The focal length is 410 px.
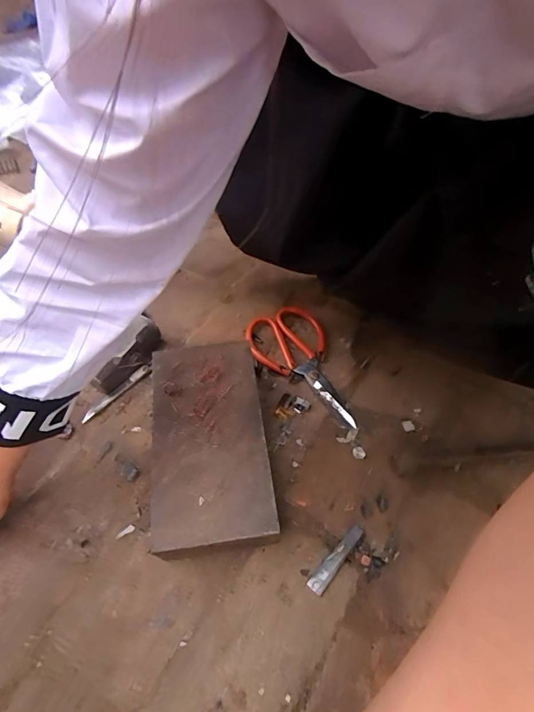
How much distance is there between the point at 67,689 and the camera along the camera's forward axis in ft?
1.21

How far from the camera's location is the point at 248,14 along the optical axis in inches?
8.33

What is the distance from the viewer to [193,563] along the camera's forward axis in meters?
0.42

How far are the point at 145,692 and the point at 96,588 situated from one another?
0.332 ft

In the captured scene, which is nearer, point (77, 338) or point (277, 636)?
point (77, 338)

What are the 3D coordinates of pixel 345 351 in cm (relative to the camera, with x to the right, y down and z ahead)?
(10.9, -0.6, 57.6)

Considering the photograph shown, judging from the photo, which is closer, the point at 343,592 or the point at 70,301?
the point at 70,301

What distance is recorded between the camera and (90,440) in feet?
1.65

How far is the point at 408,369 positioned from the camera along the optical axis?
562 millimetres

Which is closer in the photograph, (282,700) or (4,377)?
(4,377)

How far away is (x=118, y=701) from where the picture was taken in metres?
0.36

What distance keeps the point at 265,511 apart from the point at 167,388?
0.561ft

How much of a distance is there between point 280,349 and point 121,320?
294 mm

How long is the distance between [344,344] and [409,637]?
13.47 inches

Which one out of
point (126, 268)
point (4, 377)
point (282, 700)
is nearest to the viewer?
point (126, 268)

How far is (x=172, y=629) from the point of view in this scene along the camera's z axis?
0.39 metres

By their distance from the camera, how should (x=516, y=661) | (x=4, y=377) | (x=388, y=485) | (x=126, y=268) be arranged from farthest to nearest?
1. (x=388, y=485)
2. (x=4, y=377)
3. (x=126, y=268)
4. (x=516, y=661)

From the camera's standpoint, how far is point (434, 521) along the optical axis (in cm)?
43.9

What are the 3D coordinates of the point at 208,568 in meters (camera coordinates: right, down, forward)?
(-0.059, 0.215, 0.420)

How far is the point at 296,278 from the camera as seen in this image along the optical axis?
0.67m

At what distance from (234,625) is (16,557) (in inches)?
9.16

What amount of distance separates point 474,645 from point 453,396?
357mm

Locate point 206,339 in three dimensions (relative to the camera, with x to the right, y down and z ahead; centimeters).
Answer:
(-8.4, -2.3, 57.8)
